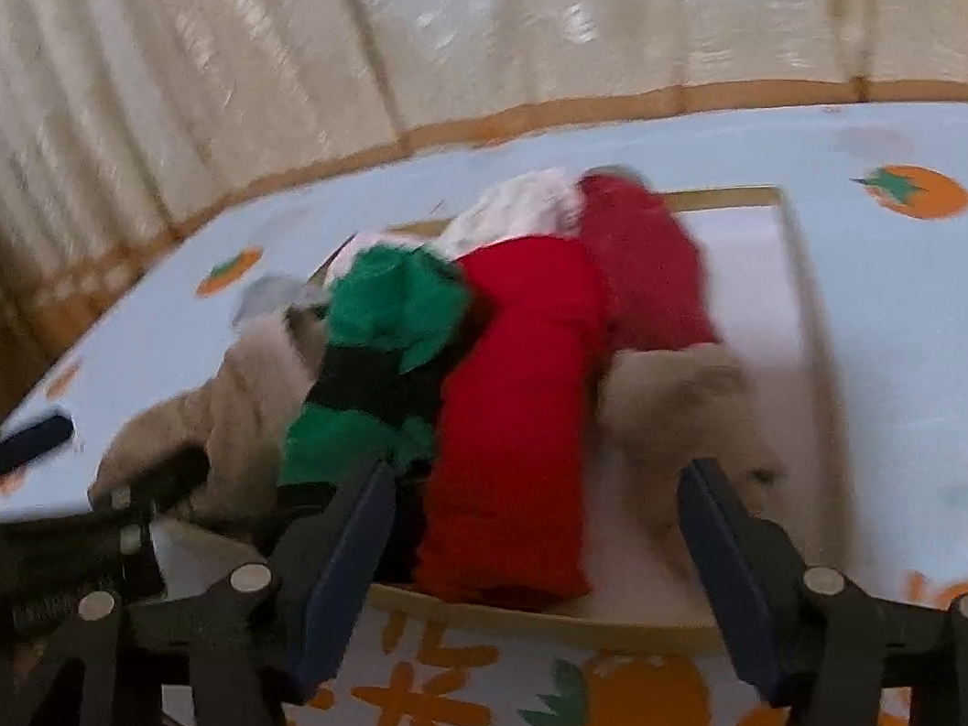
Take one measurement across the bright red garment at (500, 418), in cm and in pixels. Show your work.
Real size ~ 5.3 cm
Edges: (440, 414), (585, 425)
Size in the image = sqrt((585 - 440)**2 + (425 - 414)**2) = 145 px
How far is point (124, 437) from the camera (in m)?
0.218
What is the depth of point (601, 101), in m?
0.540
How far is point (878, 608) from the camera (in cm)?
6.4
